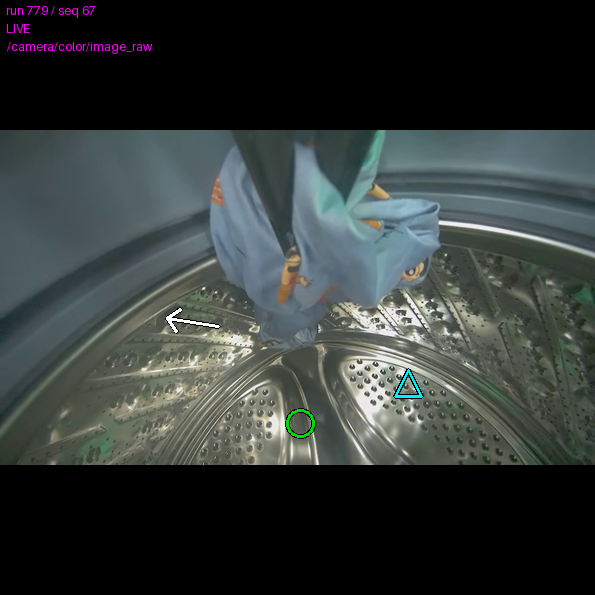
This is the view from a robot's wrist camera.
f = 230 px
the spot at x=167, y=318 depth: 238 millimeters
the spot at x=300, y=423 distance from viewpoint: 315 millimeters
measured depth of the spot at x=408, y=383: 356 millimeters
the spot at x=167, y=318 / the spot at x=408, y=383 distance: 352 millimeters
